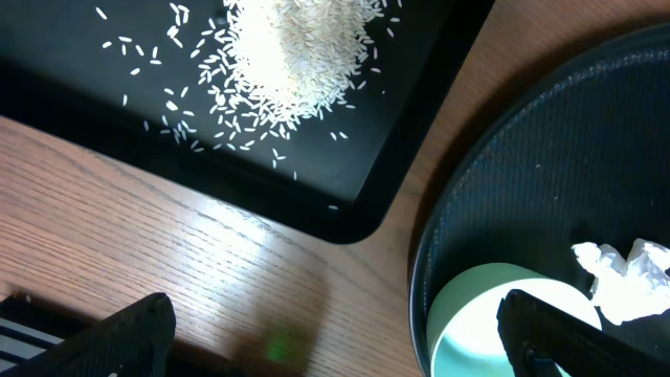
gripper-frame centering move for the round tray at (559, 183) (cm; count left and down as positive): -16.4, 3.3
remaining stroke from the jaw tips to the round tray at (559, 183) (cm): 15.4
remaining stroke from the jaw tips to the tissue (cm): 12.4
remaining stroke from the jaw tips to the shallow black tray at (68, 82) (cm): 14.2
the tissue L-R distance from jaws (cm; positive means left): -22.0
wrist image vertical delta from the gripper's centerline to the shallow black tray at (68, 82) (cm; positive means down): -4.0
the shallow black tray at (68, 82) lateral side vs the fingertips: left
